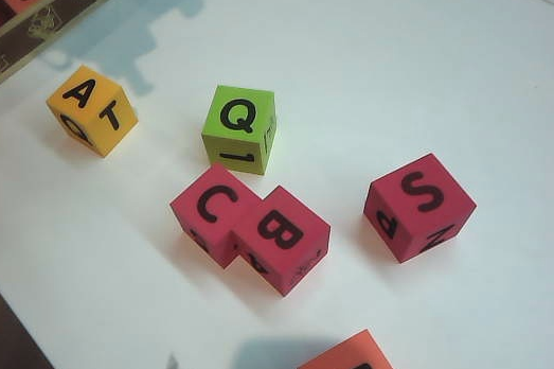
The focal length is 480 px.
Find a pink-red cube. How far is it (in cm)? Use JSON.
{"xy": [417, 207], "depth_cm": 33.6}
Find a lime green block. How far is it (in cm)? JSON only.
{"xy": [238, 132], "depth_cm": 38.8}
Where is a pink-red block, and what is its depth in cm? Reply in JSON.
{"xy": [208, 209], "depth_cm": 35.9}
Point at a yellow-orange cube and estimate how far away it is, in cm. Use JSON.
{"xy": [90, 105], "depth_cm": 42.0}
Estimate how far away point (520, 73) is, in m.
0.433
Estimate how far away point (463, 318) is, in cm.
34.7
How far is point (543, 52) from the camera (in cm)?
44.0
